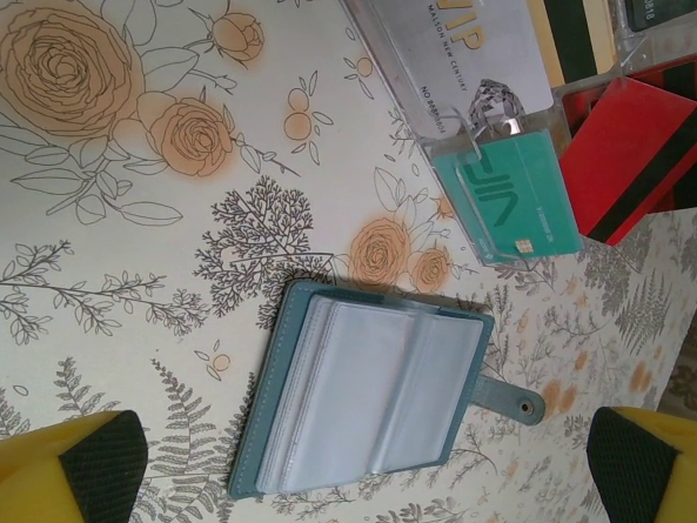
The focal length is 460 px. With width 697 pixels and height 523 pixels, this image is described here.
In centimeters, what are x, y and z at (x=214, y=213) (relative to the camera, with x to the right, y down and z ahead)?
(-5.1, -1.8, 17.4)

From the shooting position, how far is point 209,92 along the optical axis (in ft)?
0.53

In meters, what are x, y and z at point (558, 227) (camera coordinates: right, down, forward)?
(0.112, -0.018, 0.240)

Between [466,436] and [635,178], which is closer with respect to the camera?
[635,178]

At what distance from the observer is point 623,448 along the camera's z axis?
8.0cm

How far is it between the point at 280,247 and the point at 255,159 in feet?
0.12

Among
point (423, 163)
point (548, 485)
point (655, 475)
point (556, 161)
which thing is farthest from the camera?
point (548, 485)

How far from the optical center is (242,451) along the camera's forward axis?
20.1cm

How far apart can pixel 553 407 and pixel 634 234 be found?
18.0 cm

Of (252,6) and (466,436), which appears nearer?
(252,6)

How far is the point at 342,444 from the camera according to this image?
22.7 cm

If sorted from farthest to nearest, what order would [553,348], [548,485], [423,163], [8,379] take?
[548,485] → [553,348] → [423,163] → [8,379]

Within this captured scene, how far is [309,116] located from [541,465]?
39.4cm

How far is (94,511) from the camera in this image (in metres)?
0.08

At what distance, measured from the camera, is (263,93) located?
0.17 metres

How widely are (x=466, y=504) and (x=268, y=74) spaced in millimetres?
336

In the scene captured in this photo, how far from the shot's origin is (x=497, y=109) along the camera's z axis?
0.20 metres

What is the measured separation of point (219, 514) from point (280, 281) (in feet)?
0.37

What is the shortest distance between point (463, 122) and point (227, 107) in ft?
0.34

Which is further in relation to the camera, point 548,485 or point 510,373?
point 548,485

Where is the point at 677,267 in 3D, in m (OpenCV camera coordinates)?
(0.388, 0.007, 0.527)

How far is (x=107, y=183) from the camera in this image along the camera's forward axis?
0.491 ft

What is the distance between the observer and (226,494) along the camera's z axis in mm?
209
